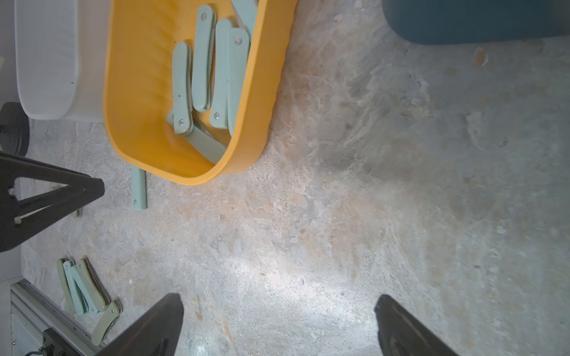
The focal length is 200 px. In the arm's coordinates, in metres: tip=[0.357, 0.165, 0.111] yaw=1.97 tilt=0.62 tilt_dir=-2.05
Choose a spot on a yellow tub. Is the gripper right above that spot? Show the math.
Yellow tub: at (149, 25)
Going straight down, the gripper lands at: (321, 246)
Error right in the picture ≈ -0.170 m
Error up in the picture ≈ 0.206 m
Picture right, in the arm's axes = (cos(yaw), sin(yaw)) = (cos(1.97), sin(1.97)) = (-0.389, 0.921)
Picture up, in the arm's axes = (-sin(yaw), cos(yaw)) = (-0.921, -0.389)
Move = error right × picture right + error up × picture up = -0.170 × (-0.389, 0.921) + 0.206 × (-0.921, -0.389) = (-0.124, -0.237) m
New position = tip + move = (0.357, 0.165) + (-0.124, -0.237) = (0.233, -0.072) m
Length of the move = √((-0.124)² + (-0.237)²) = 0.267 m
Lined up (within 0.02 m)? 0.267 ≥ 0.02, so no
